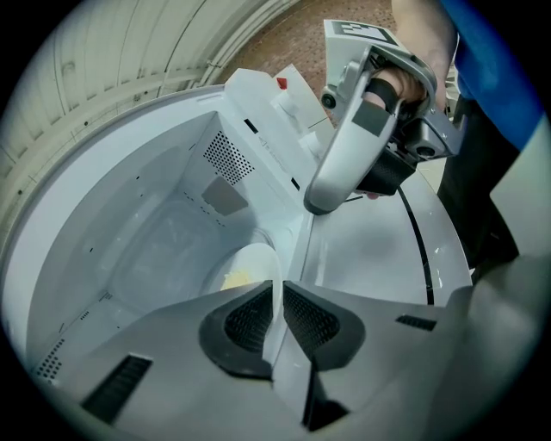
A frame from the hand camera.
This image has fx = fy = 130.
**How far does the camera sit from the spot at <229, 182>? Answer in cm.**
about 19.4cm

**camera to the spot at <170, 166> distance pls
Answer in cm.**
about 14.3cm

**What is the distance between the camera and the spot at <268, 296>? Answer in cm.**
about 9.8cm

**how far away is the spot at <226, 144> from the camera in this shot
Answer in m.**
about 0.142m

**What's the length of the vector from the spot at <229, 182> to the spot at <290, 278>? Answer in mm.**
about 164mm

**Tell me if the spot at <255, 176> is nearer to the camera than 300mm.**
yes

